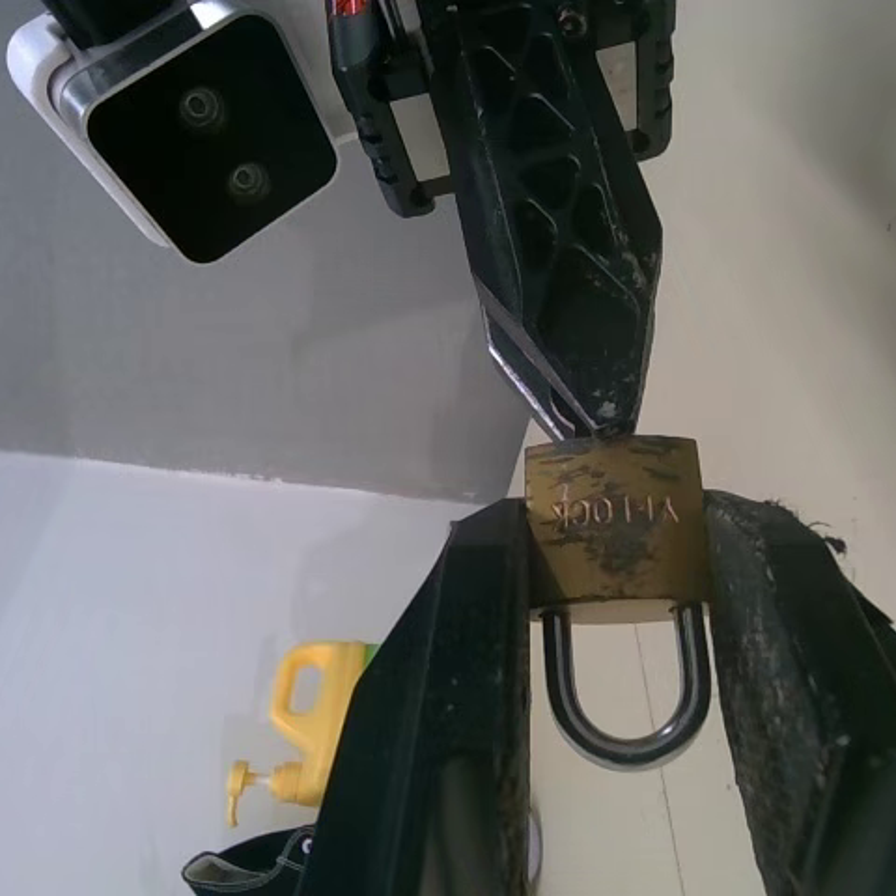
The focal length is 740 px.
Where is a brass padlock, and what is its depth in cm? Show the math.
Pixel: (616, 504)
Edges: (615, 439), (628, 768)
Apparent size = sqrt((628 - 615)^2 + (768 - 439)^2) = 329 px
Physical size ≈ 4.2 cm
Depth = focal length * physical size / apparent size = 740 * 4.2 / 329 = 9.4 cm
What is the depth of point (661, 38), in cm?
12.8
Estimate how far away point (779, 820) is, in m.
0.07
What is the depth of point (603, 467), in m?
0.10
